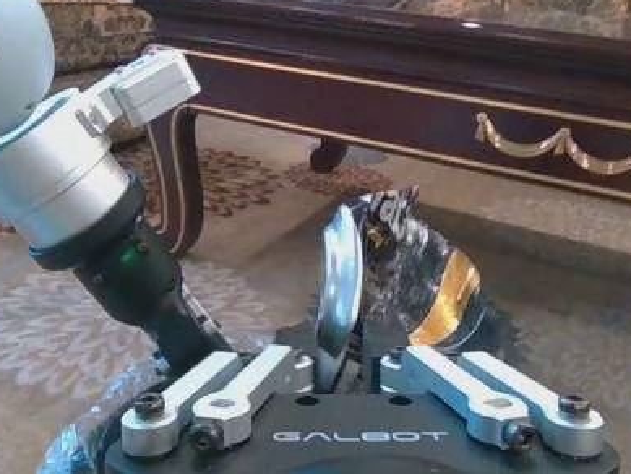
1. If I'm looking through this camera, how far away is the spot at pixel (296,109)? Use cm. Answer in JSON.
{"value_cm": 101.1}
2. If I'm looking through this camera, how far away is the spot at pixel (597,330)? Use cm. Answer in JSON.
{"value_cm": 114.5}
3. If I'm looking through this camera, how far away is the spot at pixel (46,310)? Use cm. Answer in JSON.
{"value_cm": 103.9}
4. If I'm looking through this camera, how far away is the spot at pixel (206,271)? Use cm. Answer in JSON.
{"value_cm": 121.4}
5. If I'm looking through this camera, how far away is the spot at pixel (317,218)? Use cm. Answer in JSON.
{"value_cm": 149.8}
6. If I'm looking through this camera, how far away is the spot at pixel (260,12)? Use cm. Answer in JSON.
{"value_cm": 95.4}
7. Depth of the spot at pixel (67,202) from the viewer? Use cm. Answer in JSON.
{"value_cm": 32.3}
